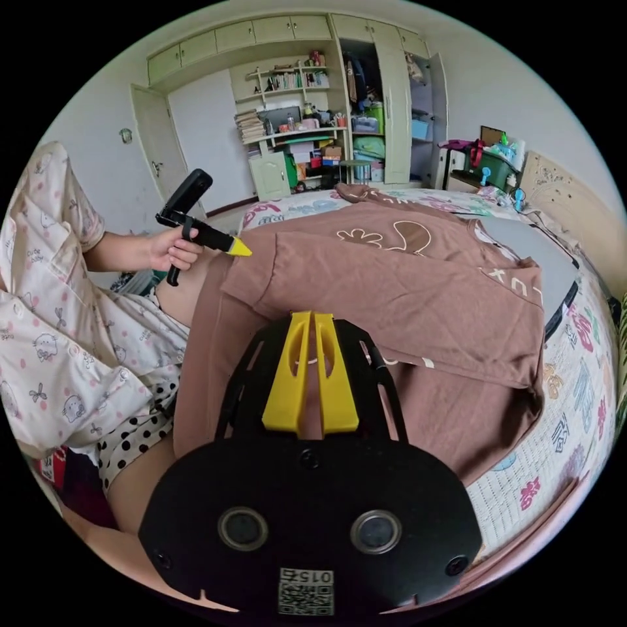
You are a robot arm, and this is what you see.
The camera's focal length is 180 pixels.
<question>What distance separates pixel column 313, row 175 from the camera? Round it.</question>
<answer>233 cm</answer>
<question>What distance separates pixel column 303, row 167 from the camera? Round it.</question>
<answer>215 cm</answer>
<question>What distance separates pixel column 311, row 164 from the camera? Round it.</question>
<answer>217 cm</answer>
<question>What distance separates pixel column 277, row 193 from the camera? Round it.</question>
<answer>212 cm</answer>
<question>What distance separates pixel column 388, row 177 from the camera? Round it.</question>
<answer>213 cm</answer>
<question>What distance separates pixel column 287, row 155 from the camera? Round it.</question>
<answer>195 cm</answer>
